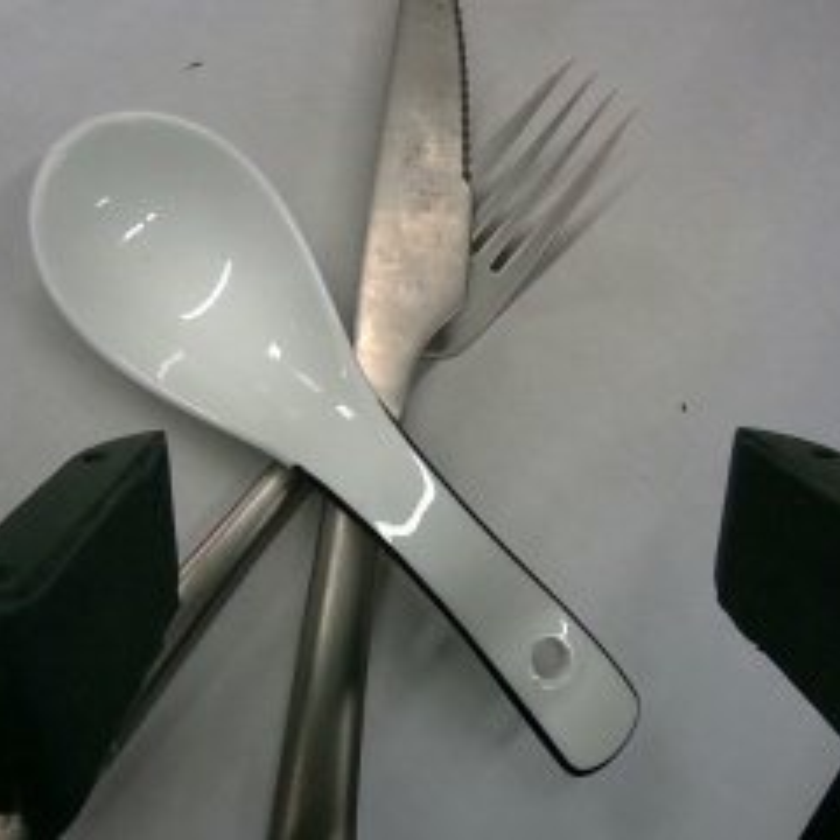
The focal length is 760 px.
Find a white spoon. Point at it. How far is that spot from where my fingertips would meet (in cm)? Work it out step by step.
Where the fingertips would meet: at (451, 471), depth ≈ 11.4 cm
White spoon: at (173, 257), depth ≈ 13.1 cm
Forward = object depth - fingertip depth = 13.1 - 11.4 = 1.7 cm
Right of the fingertips ≈ -4.6 cm
Down from the fingertips ≈ -3.6 cm
Straight-line distance = sqrt(forward^2 + right^2 + down^2) = sqrt(1.7^2 + (-4.6)^2 + (-3.6)^2) = 6.1 cm
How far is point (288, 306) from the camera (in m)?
0.13
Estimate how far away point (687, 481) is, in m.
0.16
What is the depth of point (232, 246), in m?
0.13
